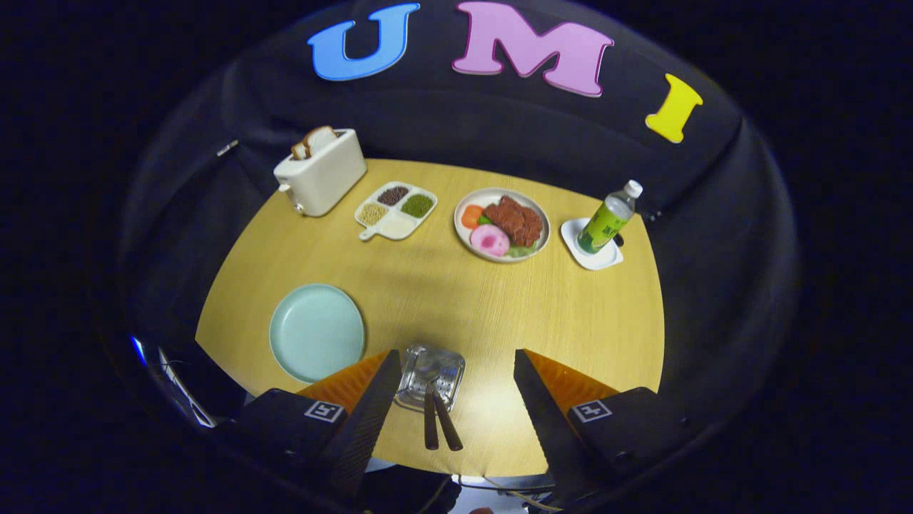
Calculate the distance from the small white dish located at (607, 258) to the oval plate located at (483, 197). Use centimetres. roughly 31.4 cm
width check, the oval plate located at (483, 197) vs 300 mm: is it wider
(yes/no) No.
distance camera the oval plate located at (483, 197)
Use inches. Maybe 20.1 in.
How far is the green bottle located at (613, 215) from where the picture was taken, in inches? I'd say 12.3 in.
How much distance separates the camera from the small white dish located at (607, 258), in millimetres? 424 mm or so.
